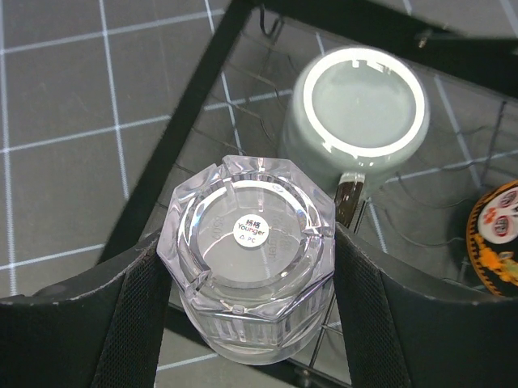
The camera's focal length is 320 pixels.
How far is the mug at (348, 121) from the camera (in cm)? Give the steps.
Real size ≈ 7.9 cm
Edge pixels: (299, 77), (399, 167)
Size in the image = √((399 − 299)² + (167 − 77)²) = 135 px
Depth = focal length × real size ÷ size in the image = 320 × 7.9 ÷ 135 = 18.7 cm
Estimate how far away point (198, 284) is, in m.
0.10
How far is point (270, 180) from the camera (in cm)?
11.9
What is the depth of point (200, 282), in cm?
10.5
